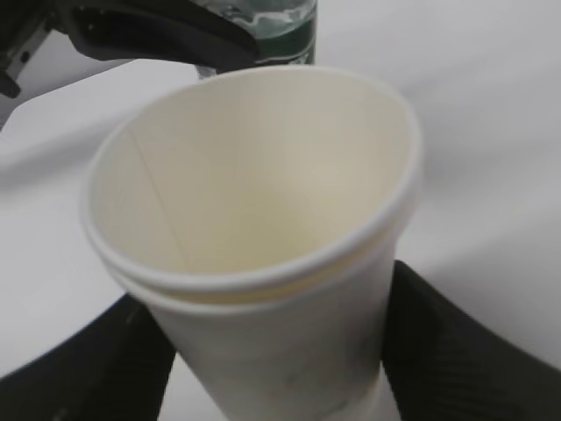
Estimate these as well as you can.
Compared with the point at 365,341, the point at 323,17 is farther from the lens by 483 millimeters.
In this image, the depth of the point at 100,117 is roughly 506 millimeters.
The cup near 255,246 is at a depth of 151 millimeters.
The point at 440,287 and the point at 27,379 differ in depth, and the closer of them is the point at 27,379.
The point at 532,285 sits 178 millimeters from the camera.
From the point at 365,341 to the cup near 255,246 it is 60 millimeters.
